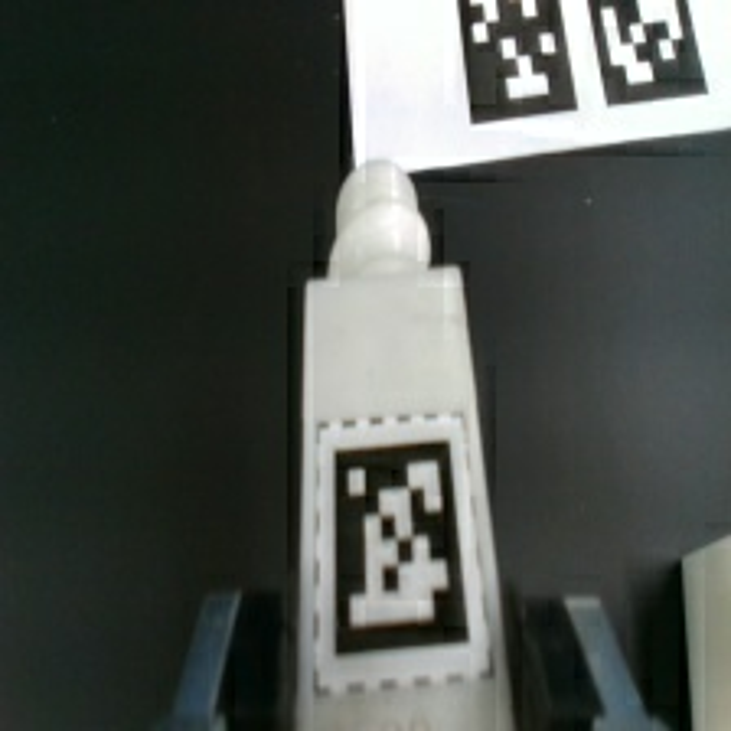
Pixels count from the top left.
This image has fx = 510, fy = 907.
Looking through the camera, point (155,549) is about 0.183 m away.
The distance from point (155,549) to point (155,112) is 0.105 m.
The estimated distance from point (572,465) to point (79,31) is 0.231 m.
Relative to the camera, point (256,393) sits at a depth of 0.196 m.
